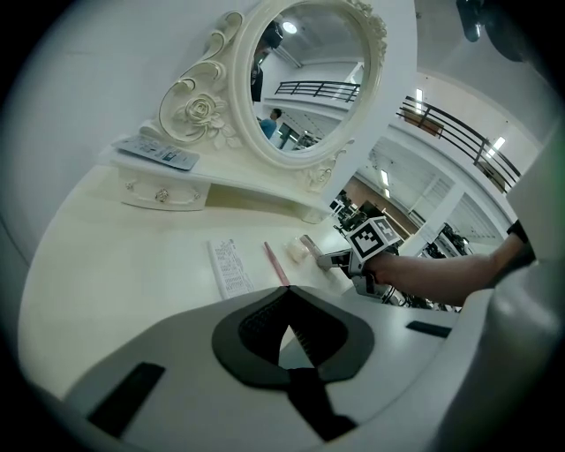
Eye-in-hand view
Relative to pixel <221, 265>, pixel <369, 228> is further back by 4.1 cm.
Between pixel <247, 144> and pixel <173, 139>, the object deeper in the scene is pixel <247, 144>.
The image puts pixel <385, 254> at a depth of 22.8 cm.
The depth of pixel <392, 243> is 20.7 cm.
